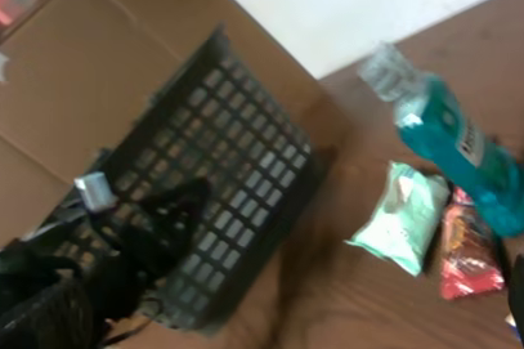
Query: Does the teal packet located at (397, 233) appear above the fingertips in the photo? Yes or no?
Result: yes
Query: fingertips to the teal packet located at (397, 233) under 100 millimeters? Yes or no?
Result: no
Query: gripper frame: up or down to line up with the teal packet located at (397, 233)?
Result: down
